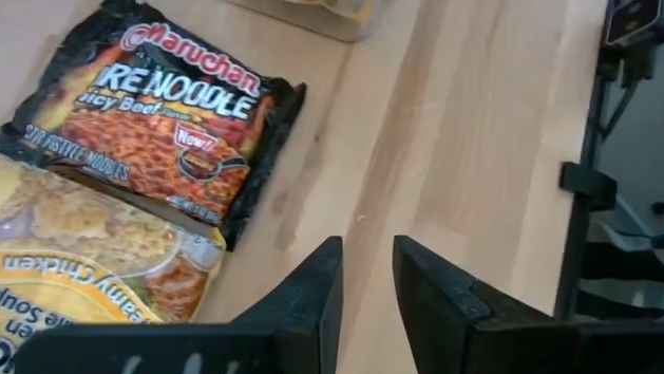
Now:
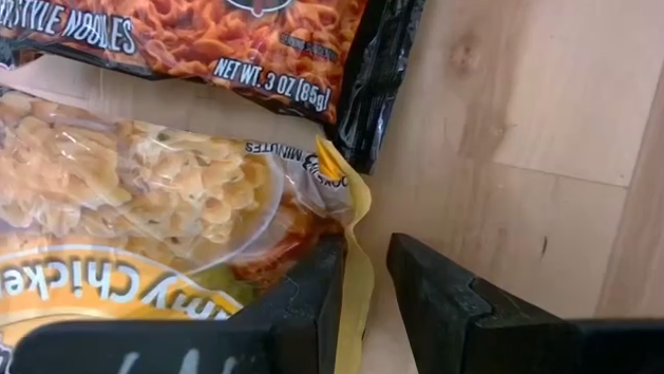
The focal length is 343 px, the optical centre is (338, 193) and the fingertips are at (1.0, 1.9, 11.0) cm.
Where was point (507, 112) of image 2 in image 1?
[295, 231]
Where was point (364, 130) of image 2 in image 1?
[233, 231]
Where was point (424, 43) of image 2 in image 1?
[265, 195]
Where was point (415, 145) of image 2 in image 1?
[254, 239]
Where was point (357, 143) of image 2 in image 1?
[228, 236]
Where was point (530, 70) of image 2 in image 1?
[306, 215]
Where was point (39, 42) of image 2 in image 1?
[68, 163]
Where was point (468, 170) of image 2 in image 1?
[276, 253]
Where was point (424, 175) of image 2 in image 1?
[257, 253]
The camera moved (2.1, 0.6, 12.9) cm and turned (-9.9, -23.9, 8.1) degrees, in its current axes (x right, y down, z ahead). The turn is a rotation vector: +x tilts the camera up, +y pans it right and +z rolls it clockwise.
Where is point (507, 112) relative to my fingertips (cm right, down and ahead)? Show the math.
Match in image 1: (295, 231)
Lens distortion: small
Without the rotation = (295, 231) rotated by (9.9, 23.9, -8.1) degrees = (443, 167)
Parallax in x = 443 - 507 = -64 px
Pixels from centre = 443 - 338 = 105 px
Depth = (focal length · move right - pixels from centre · move ahead) / parallax = (343 · 2.1 - 105 · 12.9) / (-64) = (720.3 - 1354.5) / (-64) = -634.2 / (-64) = 9.9 cm
Right of the camera = (x - centre x) · depth / focal length = (507 - 338) · 9.9 / 343 = 4.9 cm
Down from the camera = (y - centre y) · depth / focal length = (112 - 193) · 9.9 / 343 = -2.3 cm
From the fingertips = (right, down, depth) - fingertips = (4.9, -2.3, 9.9) - (1.0, 1.9, 11.0) = (3.9, -4.2, -1.1) cm
Between the fingers? no
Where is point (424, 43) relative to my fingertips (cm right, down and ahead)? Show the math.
Match in image 1: (265, 195)
Lens distortion: small
Without the rotation = (265, 195) rotated by (9.9, 23.9, -8.1) degrees = (407, 135)
Parallax in y = 135 - 43 = 92 px
Pixels from centre = 135 - 193 = -58 px
Depth = (focal length · move down - pixels from centre · move ahead) / parallax = (343 · 0.6 - (-58) · 12.9) / 92 = (205.8 - (-748.2)) / 92 = 954 / 92 = 10.4 cm
Right of the camera = (x - centre x) · depth / focal length = (424 - 338) · 10.4 / 343 = 2.6 cm
Down from the camera = (y - centre y) · depth / focal length = (43 - 193) · 10.4 / 343 = -4.5 cm
From the fingertips = (right, down, depth) - fingertips = (2.6, -4.5, 10.4) - (1.0, 1.9, 11.0) = (1.6, -6.4, -0.6) cm
Between the fingers? no
